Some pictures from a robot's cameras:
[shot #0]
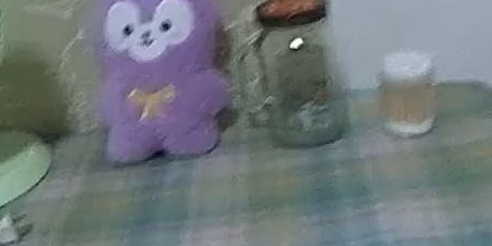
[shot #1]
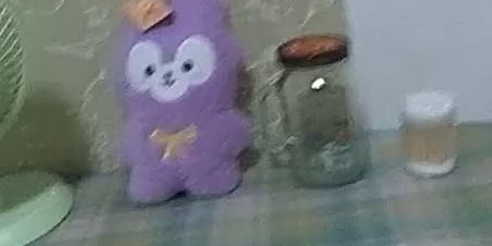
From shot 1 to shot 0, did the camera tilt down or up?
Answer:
down
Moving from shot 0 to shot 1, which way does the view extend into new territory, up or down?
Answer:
up
